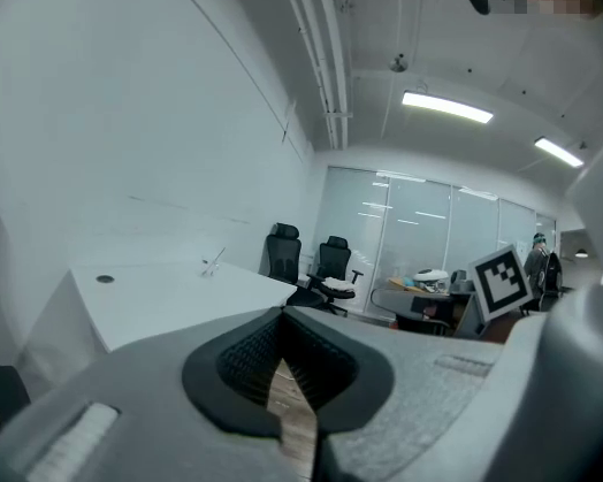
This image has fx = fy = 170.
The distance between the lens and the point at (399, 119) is 2.67 meters.
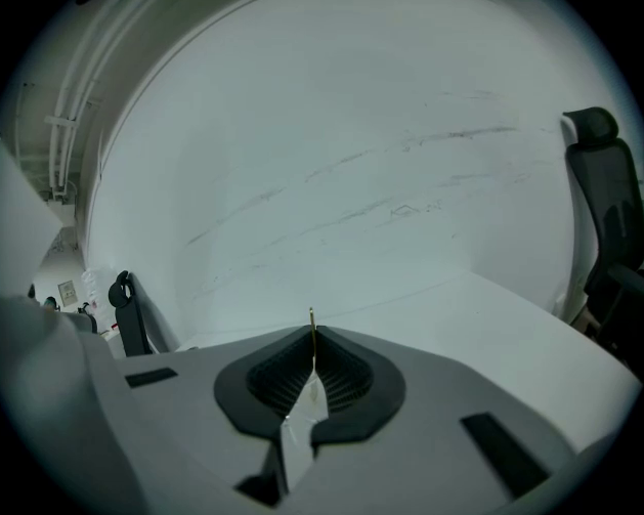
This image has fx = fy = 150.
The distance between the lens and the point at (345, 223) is 0.31 meters.
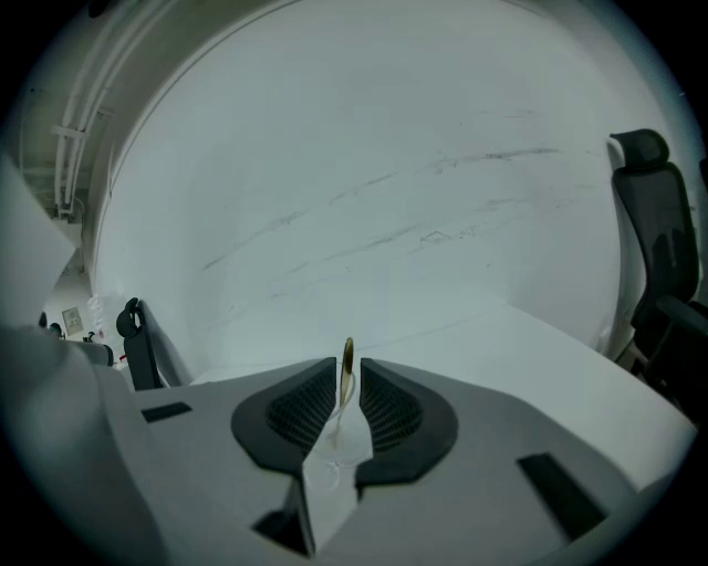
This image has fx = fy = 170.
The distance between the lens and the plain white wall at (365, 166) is 0.29 meters.
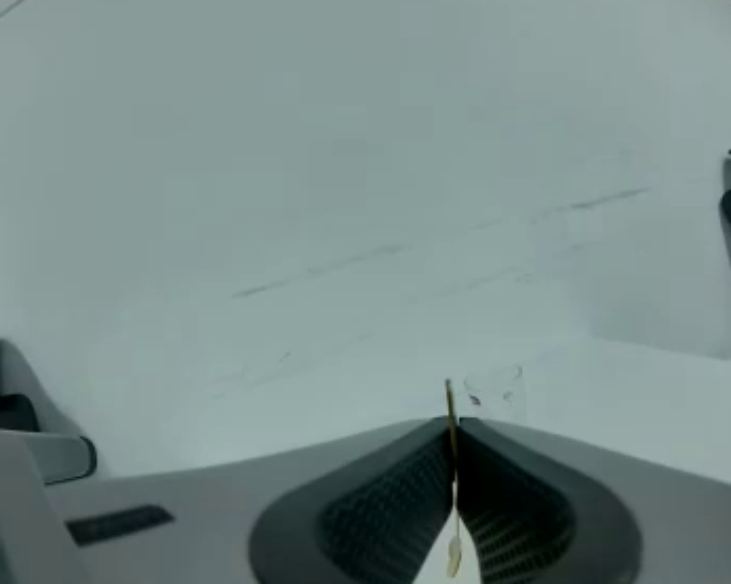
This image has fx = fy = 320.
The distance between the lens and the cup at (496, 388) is 0.37 meters.
